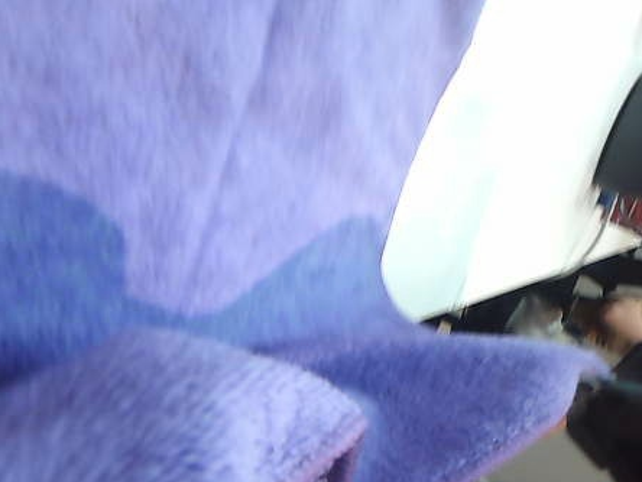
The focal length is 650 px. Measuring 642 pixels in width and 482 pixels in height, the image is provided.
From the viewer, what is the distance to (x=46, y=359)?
0.575 ft

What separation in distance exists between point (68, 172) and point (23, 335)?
0.143ft

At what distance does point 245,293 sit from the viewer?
0.253 meters

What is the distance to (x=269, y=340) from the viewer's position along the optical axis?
269 millimetres

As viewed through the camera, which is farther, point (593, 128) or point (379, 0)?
point (593, 128)

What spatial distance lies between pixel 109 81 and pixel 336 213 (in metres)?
0.143

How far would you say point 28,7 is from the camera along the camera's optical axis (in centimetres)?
13.7

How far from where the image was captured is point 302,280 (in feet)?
0.930

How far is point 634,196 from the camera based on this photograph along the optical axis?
0.806 m

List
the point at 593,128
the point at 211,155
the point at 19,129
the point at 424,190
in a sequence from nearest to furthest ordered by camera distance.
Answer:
the point at 19,129
the point at 211,155
the point at 424,190
the point at 593,128

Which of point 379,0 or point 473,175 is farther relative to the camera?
point 473,175

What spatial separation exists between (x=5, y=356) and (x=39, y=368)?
0.013 metres

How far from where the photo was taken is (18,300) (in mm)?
162

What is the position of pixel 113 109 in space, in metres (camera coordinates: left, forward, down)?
(0.052, 0.164, -0.033)

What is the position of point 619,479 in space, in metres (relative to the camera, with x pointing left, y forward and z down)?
(-0.129, 0.285, 0.103)

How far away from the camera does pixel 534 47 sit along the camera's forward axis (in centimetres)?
42.5

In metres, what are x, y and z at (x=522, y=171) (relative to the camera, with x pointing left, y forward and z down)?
(-0.161, 0.531, -0.055)

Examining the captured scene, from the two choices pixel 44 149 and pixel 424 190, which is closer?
pixel 44 149

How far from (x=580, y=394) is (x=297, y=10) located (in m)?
0.184

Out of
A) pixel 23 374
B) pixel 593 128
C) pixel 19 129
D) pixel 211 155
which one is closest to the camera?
pixel 19 129

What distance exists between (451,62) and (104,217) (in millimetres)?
207

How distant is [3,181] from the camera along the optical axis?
0.147 m

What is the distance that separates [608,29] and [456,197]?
26.1cm
